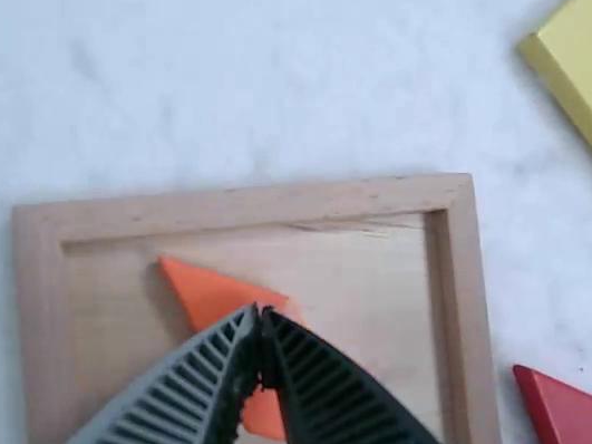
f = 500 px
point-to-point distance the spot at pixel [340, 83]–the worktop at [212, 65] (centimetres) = 3.8
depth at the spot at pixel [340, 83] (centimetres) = 15.1
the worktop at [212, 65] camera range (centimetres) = 14.2
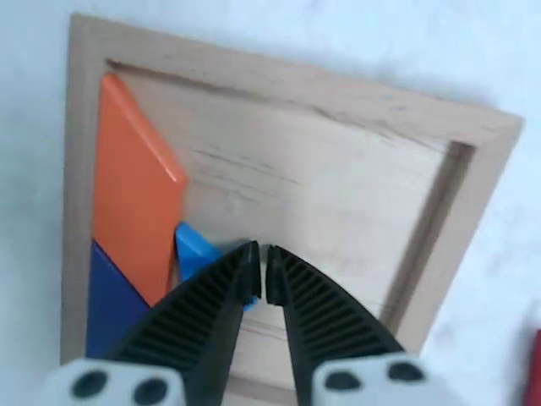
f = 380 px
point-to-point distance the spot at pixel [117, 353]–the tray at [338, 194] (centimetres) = 7.2
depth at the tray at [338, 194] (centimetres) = 11.6
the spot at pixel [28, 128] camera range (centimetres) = 11.7
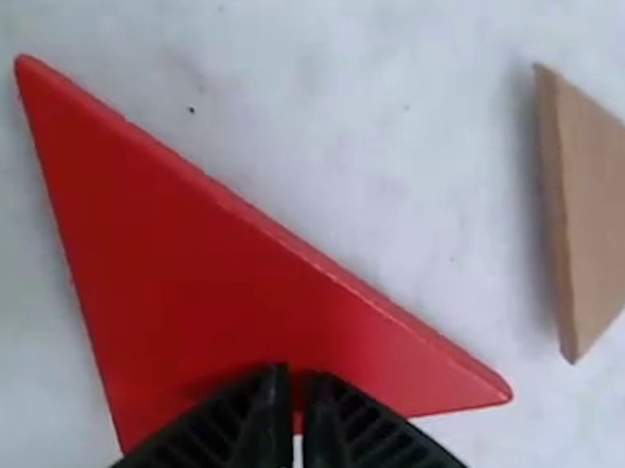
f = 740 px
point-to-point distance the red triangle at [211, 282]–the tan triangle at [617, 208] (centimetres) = 6.2
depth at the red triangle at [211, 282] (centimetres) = 11.6
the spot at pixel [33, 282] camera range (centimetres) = 12.7
